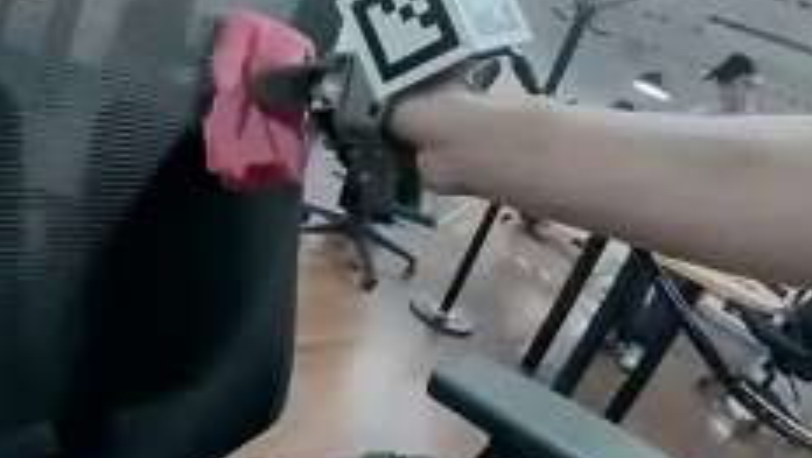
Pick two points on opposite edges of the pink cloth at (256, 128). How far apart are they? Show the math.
Physical size ≈ 12.6 cm
Opposite edges: (252, 191), (263, 20)
Apparent size = sqrt((263 - 252)^2 + (191 - 20)^2) = 171 px
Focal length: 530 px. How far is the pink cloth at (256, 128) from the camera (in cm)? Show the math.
Distance from the camera = focal length * physical size / apparent size = 530 * 12.6 / 171 = 39.1 cm
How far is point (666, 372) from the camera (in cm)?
257.6
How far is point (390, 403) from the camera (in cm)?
147.5
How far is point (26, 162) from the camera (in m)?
0.261
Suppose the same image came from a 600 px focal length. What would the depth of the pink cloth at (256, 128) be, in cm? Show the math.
Distance from the camera = focal length * physical size / apparent size = 600 * 12.6 / 171 = 44.2 cm
